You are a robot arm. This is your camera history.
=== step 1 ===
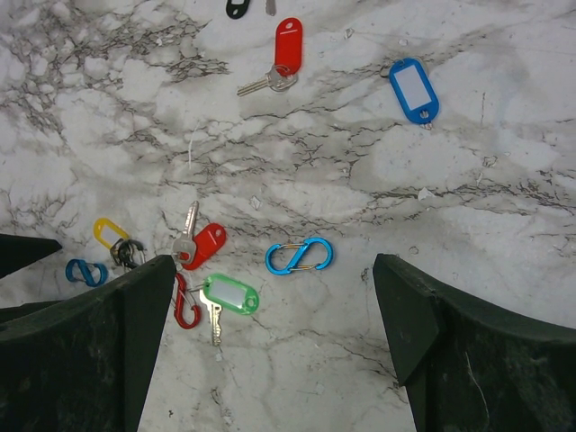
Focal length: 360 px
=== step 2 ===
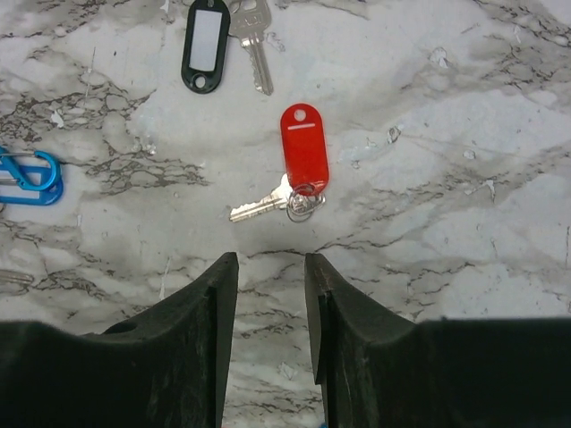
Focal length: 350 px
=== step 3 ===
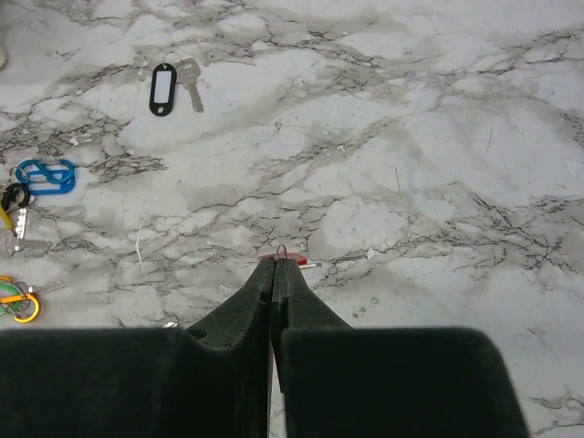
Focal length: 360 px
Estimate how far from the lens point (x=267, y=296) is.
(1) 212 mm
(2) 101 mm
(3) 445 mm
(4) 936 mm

(2)

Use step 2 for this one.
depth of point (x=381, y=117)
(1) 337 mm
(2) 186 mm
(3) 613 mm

(2)

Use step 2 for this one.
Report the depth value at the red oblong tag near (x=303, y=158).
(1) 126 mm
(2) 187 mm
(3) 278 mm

(2)

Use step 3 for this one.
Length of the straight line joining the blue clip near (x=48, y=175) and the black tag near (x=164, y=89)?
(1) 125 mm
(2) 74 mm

(1)

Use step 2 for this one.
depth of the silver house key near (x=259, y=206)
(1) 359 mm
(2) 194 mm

(2)

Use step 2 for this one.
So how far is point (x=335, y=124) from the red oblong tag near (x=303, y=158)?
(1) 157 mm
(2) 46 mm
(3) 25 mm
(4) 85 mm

(3)

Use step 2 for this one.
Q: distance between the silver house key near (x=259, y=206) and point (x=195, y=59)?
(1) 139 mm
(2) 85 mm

(2)

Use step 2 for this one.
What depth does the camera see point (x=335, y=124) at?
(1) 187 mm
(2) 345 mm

(1)

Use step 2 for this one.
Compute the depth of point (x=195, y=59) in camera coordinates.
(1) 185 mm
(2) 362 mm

(1)

